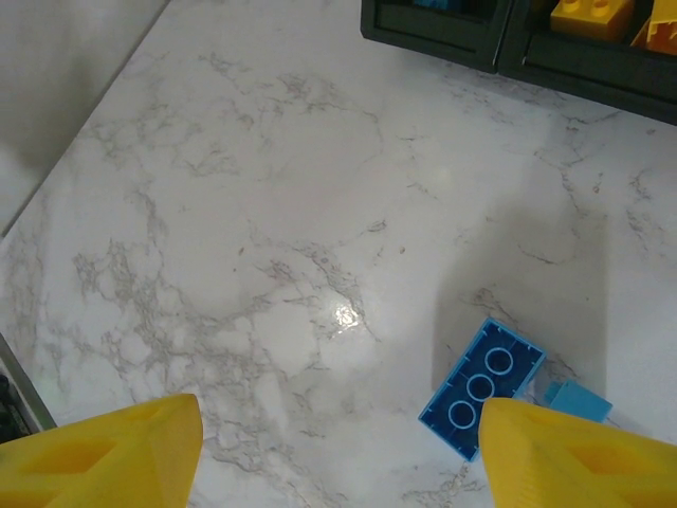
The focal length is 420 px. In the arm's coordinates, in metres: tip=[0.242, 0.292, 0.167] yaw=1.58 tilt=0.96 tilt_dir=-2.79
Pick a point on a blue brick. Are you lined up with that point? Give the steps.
Blue brick: pixel (499, 362)
Spot straight below the gripper: (458, 439)
Gap right in the picture ≈ 0.024 m
Gap up in the picture ≈ 0.035 m
Picture right, in the arm's axes = (cos(yaw), sin(yaw)) = (cos(1.58), sin(1.58)) = (-0.009, 1.000)
Picture up, in the arm's axes = (-sin(yaw), cos(yaw)) = (-1.000, -0.009)
Move = gap right × picture right + gap up × picture up = 0.024 × (-0.009, 1.000) + 0.035 × (-1.000, -0.009) = (-0.035, 0.024) m
Goal = tip + move = (0.242, 0.292) + (-0.035, 0.024) = (0.207, 0.316) m
Length of the move = √((-0.035)² + 0.024²) = 0.042 m
Lined up (within 0.02 m)? 0.042 ≥ 0.02, so no
